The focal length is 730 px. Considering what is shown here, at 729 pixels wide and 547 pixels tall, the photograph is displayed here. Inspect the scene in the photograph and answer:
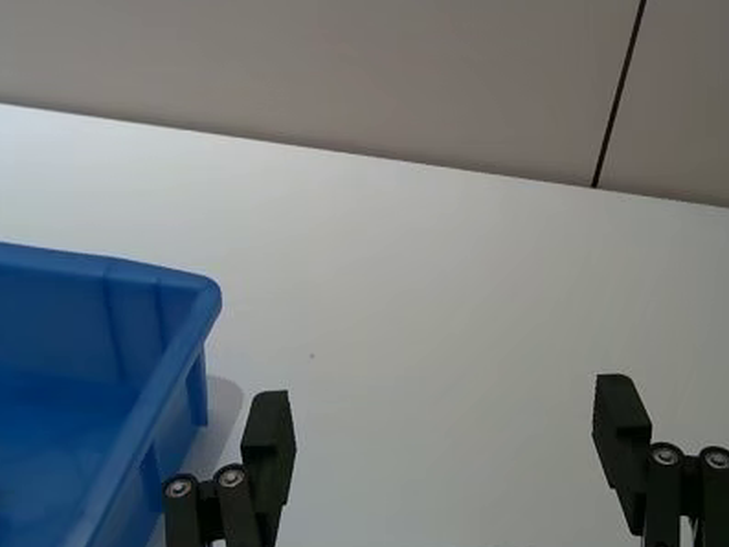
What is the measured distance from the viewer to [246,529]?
14.4 cm

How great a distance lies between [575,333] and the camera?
41.7 cm

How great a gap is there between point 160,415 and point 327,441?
101 mm

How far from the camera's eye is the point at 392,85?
52.8cm

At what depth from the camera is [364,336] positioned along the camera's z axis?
408mm

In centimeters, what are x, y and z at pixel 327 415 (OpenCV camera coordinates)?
(-1.7, 6.9, 36.4)

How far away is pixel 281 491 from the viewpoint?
0.16 m

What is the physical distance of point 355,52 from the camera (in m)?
0.52

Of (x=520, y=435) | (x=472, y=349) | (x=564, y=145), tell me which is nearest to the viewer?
(x=520, y=435)

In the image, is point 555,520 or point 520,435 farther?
point 520,435

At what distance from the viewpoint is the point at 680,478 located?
144 mm

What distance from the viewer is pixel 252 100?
55.6 centimetres

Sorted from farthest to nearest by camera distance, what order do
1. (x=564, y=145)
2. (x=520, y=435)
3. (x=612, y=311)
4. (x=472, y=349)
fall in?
(x=564, y=145)
(x=612, y=311)
(x=472, y=349)
(x=520, y=435)

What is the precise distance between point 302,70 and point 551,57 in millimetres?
183

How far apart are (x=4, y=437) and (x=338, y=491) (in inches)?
5.96

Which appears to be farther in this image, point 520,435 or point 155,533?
point 520,435

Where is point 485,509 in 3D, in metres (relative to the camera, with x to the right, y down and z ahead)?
(0.055, 0.105, 0.327)

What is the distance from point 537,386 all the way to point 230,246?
0.683ft

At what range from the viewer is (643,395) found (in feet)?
1.25

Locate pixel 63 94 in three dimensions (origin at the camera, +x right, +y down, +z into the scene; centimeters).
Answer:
(-23.8, -14.3, 58.3)

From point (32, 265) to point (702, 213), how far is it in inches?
17.44

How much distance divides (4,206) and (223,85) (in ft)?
0.57

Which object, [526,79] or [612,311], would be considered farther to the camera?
[526,79]
